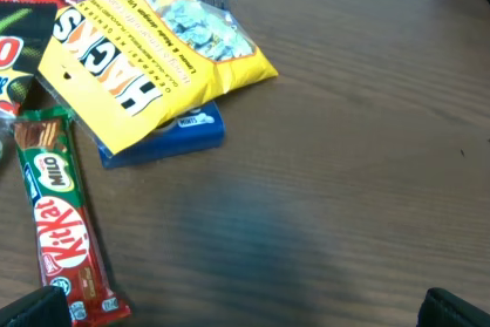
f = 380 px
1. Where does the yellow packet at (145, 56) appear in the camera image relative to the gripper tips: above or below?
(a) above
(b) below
(a)
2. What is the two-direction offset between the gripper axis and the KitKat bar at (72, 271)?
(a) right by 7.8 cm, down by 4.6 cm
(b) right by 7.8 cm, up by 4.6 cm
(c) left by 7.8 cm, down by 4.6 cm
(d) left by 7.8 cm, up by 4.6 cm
(c)
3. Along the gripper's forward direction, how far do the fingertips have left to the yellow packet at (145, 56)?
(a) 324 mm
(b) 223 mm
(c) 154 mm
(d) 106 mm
(c)
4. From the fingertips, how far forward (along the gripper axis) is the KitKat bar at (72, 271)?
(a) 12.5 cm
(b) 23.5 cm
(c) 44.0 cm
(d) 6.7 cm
(d)
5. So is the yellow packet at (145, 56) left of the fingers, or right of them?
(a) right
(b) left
(b)
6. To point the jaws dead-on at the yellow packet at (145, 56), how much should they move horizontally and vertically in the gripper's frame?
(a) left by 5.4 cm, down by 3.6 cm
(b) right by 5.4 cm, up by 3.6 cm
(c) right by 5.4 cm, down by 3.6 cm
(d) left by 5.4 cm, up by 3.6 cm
(d)
